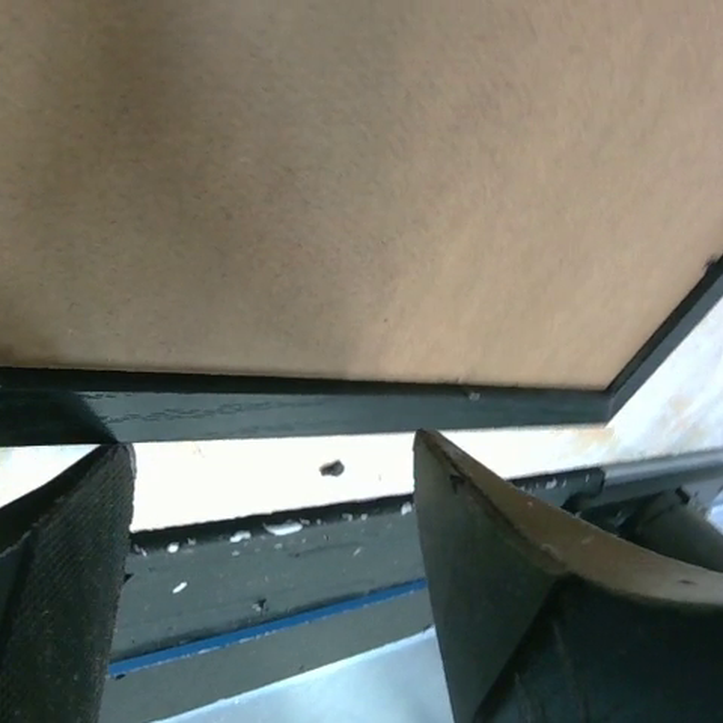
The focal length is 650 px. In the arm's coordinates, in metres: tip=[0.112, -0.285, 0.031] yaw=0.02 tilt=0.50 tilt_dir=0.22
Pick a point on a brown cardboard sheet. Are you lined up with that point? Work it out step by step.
Brown cardboard sheet: pixel (383, 189)
Going straight down, the gripper lands at: (244, 399)
Offset right in the picture ~ 0.033 m
Offset up in the picture ~ 0.049 m
Picture right, in the arm's axes = (cos(yaw), sin(yaw)) = (cos(0.02), sin(0.02)) = (1.000, 0.020)
Picture up, in the arm's axes = (-sin(yaw), cos(yaw)) = (-0.020, 1.000)
Move = offset right * picture right + offset up * picture up = 0.033 * (1.000, 0.020) + 0.049 * (-0.020, 1.000) = (0.032, 0.050) m
Target = tip + move = (0.112, -0.285) + (0.032, 0.050) = (0.144, -0.235) m
Length of the move = sqrt(0.032**2 + 0.050**2) = 0.059 m
Lined up (within 0.02 m)? 0.059 >= 0.02, so no
